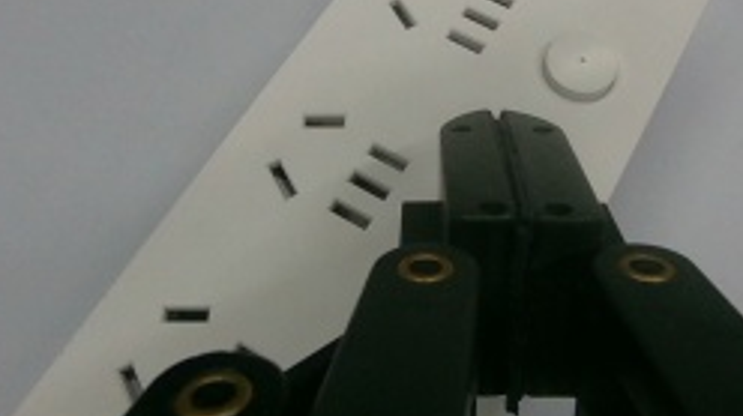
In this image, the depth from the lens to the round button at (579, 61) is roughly 0.13 metres.
